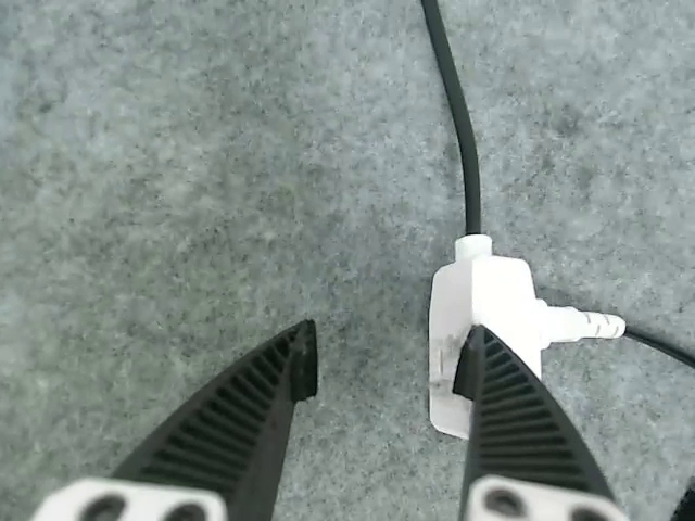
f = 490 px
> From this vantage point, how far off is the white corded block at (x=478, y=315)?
Roughly 134 mm.
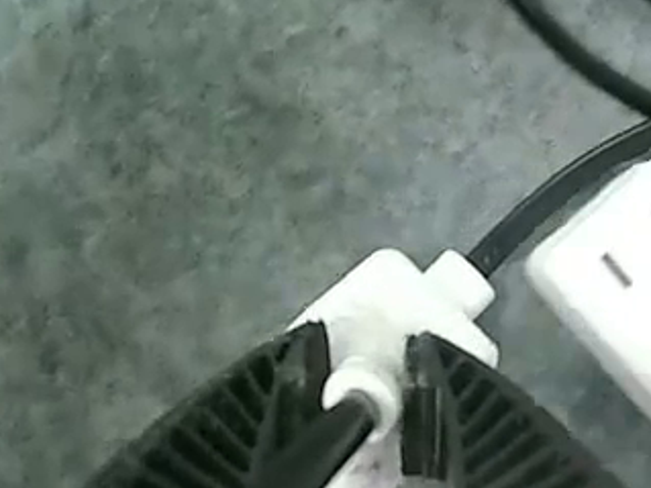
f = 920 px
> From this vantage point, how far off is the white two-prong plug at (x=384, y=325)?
Roughly 146 mm.
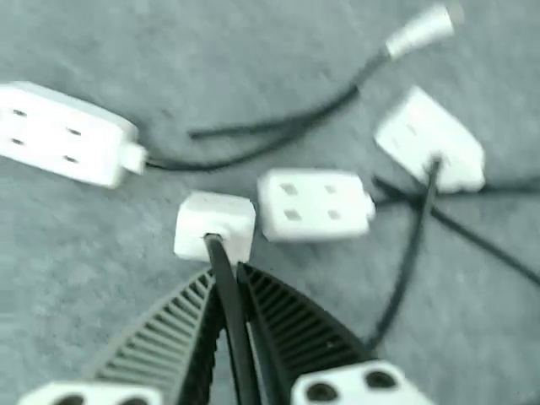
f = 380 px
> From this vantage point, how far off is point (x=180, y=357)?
Roughly 83 mm.
